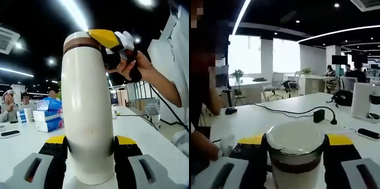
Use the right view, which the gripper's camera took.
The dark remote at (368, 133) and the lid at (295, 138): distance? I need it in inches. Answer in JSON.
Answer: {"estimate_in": 18.9}
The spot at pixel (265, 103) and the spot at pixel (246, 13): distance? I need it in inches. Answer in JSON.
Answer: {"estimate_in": 141.7}
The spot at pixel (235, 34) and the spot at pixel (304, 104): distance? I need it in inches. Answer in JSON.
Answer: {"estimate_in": 183.7}
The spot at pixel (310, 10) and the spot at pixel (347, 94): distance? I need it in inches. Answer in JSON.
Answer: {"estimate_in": 128.4}
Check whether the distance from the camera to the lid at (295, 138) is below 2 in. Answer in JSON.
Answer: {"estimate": false}
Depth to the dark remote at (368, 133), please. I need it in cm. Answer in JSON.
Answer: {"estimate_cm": 37.9}
